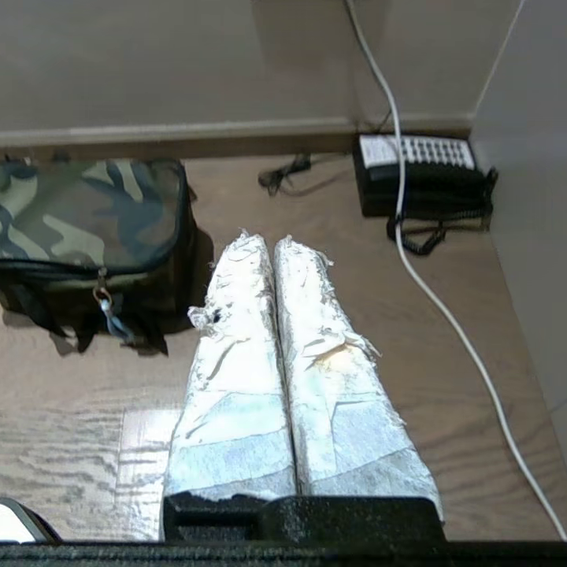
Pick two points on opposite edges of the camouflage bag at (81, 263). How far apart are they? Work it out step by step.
Real span ≈ 29.1 cm
Edges: (81, 160), (81, 351)
Span in pixels = 351 − 160 = 191 px
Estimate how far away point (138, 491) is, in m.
0.67
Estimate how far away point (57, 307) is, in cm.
73.5
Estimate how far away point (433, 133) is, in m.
0.92
